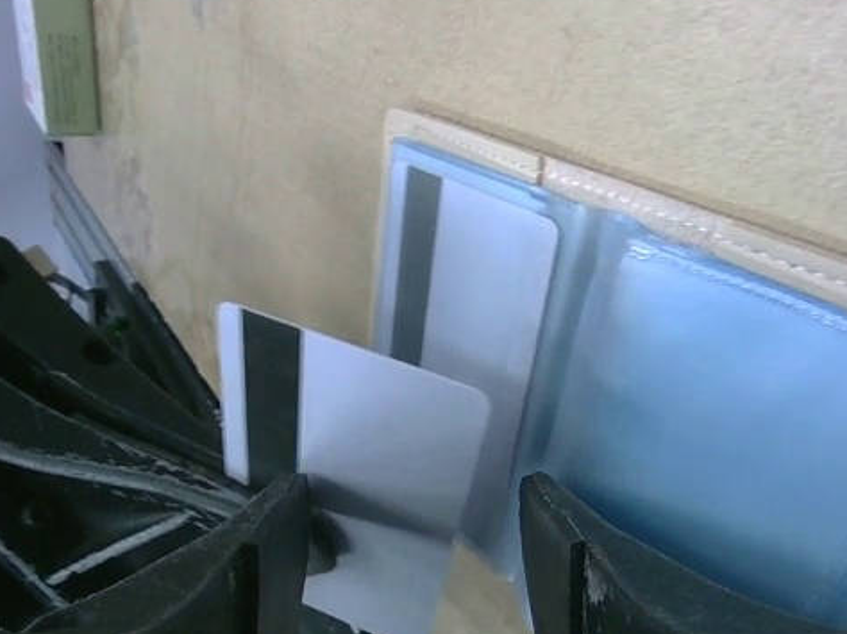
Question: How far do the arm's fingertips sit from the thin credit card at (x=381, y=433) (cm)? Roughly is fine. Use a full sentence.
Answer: The gap from the gripper tips to the thin credit card at (x=381, y=433) is around 2 centimeters.

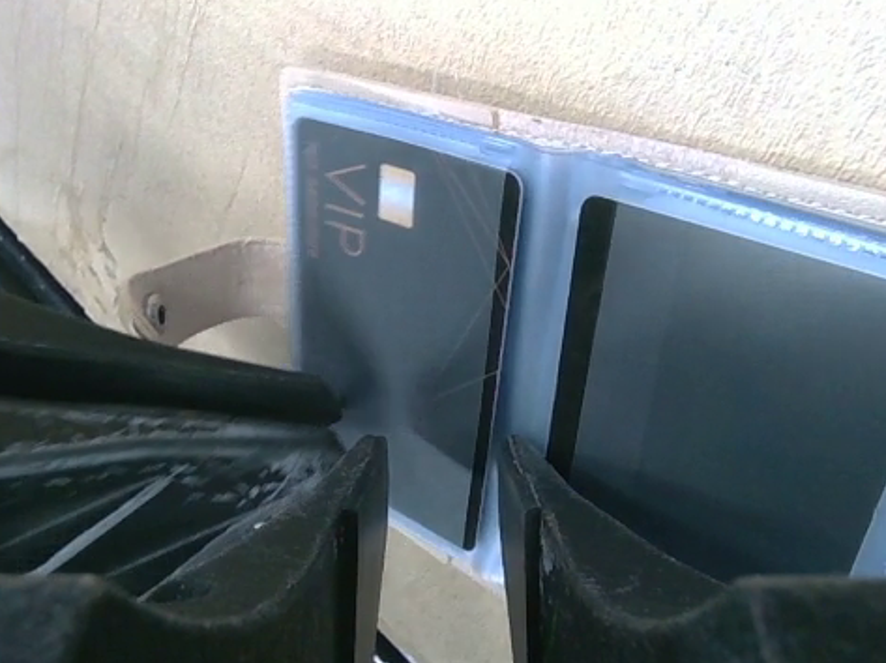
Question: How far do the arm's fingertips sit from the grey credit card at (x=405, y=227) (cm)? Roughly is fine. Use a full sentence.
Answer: The gap from the gripper tips to the grey credit card at (x=405, y=227) is around 5 centimeters.

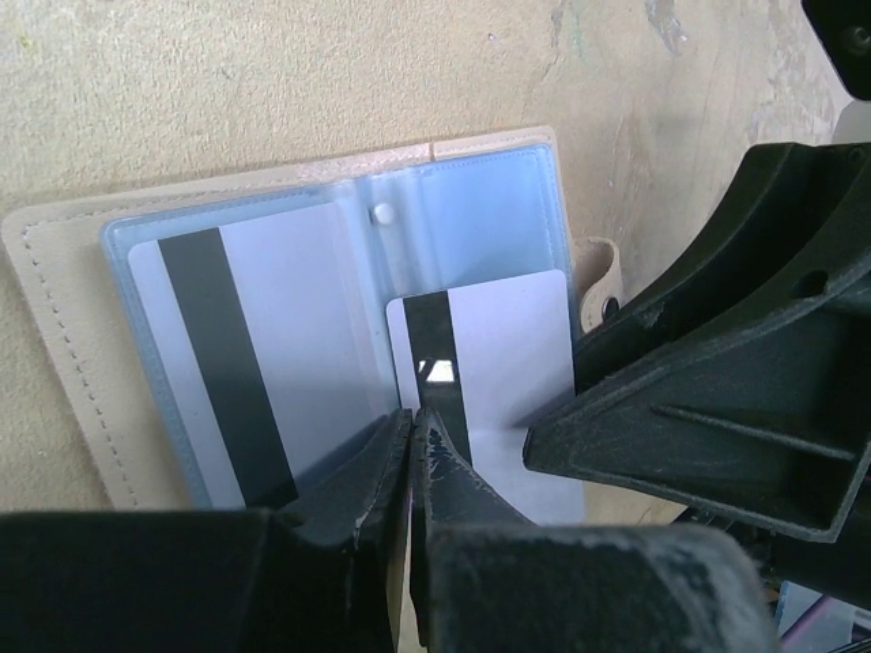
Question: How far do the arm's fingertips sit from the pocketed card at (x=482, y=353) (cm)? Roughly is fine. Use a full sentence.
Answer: The gap from the gripper tips to the pocketed card at (x=482, y=353) is around 3 centimeters.

